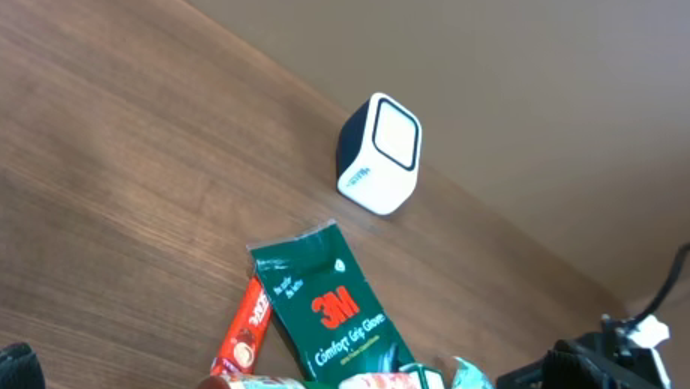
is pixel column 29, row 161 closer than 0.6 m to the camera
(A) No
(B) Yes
(B) Yes
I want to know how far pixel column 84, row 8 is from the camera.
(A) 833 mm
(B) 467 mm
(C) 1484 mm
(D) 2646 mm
(B) 467 mm
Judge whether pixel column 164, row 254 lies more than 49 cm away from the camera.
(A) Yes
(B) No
(B) No
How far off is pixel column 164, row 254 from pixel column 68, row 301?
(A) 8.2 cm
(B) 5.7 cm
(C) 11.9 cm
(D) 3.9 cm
(A) 8.2 cm
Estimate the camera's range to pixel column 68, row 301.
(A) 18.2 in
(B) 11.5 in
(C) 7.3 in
(B) 11.5 in
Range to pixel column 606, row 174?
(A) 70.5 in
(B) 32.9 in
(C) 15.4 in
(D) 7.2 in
(B) 32.9 in
